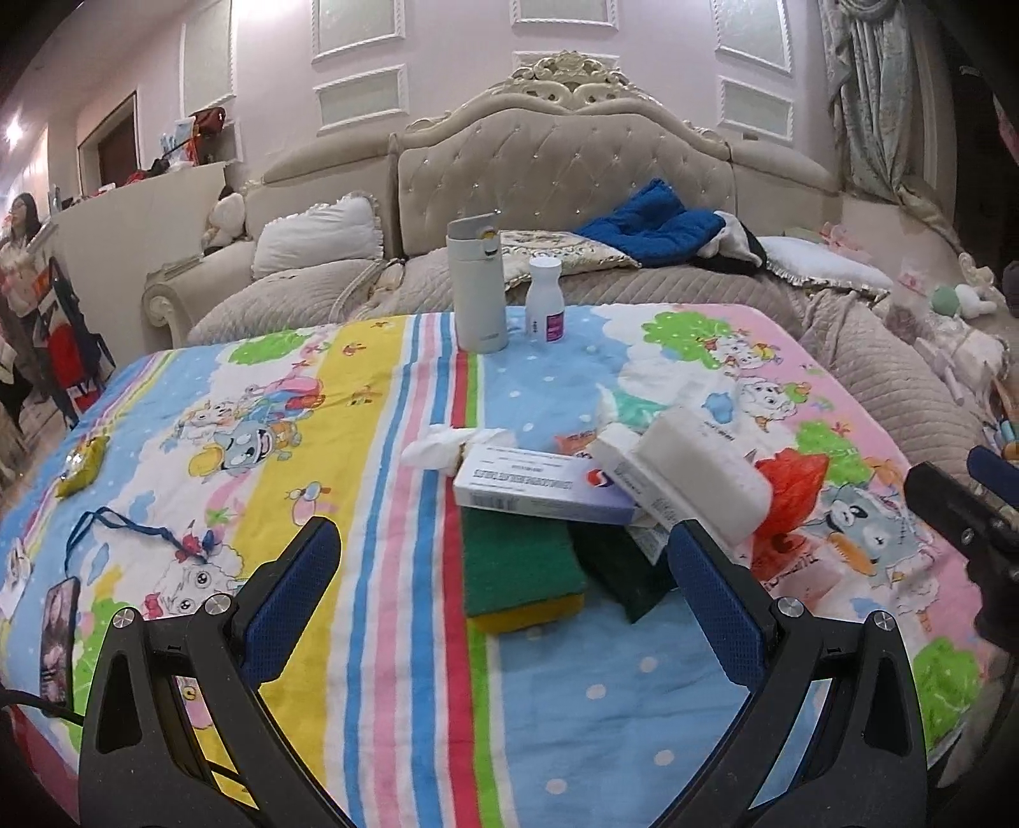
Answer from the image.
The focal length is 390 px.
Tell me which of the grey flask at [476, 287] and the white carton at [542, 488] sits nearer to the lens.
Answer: The white carton
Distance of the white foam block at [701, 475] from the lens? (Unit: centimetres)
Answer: 19.3 centimetres
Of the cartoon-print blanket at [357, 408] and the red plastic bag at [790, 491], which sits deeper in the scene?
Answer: The cartoon-print blanket
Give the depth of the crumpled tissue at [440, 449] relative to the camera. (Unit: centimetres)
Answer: 28.7 centimetres
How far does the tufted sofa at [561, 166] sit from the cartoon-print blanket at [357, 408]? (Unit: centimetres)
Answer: 136.1 centimetres
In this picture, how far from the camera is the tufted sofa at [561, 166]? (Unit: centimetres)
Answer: 128.3 centimetres
